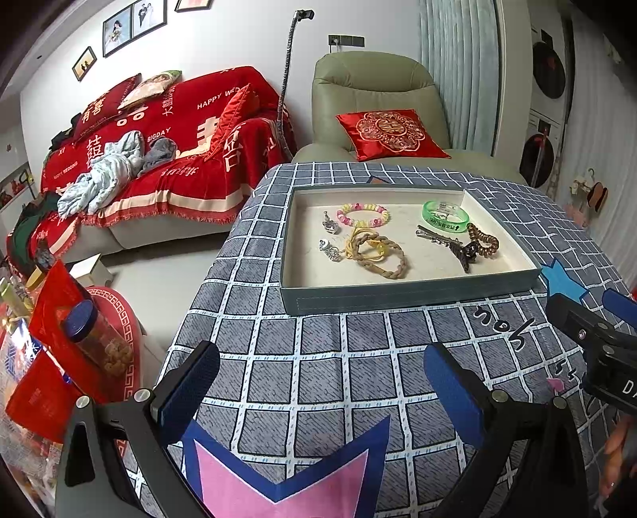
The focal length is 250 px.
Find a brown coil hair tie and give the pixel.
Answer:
(483, 240)

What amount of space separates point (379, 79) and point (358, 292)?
4.499 ft

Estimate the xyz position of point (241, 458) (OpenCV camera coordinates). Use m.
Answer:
(-0.055, 0.127, 0.126)

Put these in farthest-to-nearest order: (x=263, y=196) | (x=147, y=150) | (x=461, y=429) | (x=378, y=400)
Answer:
(x=147, y=150) → (x=263, y=196) → (x=378, y=400) → (x=461, y=429)

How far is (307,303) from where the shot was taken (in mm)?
207

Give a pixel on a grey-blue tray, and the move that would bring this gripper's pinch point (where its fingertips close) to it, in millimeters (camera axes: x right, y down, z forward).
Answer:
(398, 297), offset (67, -14, 76)

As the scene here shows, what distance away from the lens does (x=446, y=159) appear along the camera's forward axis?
0.858m

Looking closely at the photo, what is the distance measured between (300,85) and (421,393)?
176.8cm

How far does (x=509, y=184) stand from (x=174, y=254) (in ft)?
5.052

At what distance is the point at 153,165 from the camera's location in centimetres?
104.6

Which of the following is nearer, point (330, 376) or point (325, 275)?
point (330, 376)

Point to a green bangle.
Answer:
(445,213)

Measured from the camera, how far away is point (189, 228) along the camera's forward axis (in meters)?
1.036

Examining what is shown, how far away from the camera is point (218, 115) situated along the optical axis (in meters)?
1.185

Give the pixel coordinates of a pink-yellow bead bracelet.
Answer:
(363,215)

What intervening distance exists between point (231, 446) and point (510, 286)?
0.300 metres

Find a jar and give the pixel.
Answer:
[95, 338]

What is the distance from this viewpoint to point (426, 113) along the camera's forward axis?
107.3cm

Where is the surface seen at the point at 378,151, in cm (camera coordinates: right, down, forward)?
(22.8, -48.2, 87.4)

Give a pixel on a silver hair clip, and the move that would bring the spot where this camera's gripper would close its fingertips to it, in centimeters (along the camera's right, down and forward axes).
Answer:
(438, 236), offset (14.8, -8.1, 15.3)

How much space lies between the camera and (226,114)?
89.1cm

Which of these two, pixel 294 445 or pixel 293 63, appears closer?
pixel 294 445

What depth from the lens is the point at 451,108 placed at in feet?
3.523
